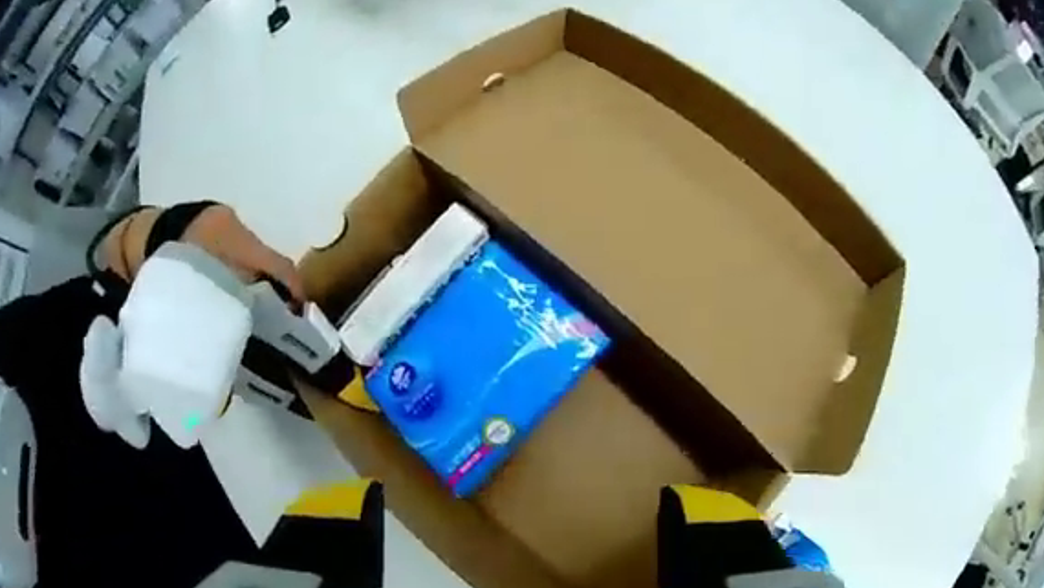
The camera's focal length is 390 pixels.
[request] Which side border of the image, right or left, has less space between it and the brown cardboard shoe box at (x=740, y=284)?
[reply] right
[request] If I poke the brown cardboard shoe box at (x=740, y=284) on its left side, will it slide toward the centre of the photo?
[reply] no
